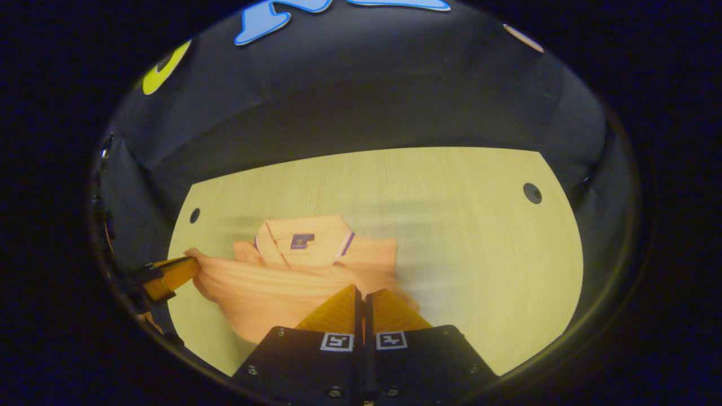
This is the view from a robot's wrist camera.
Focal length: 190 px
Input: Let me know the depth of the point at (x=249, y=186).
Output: 39.9 cm
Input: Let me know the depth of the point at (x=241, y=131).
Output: 30.8 cm
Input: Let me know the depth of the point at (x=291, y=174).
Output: 39.6 cm
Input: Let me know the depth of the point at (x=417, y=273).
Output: 23.8 cm
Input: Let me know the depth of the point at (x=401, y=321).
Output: 8.3 cm
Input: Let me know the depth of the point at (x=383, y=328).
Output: 7.6 cm
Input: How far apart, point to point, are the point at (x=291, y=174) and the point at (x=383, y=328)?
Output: 40.0 cm
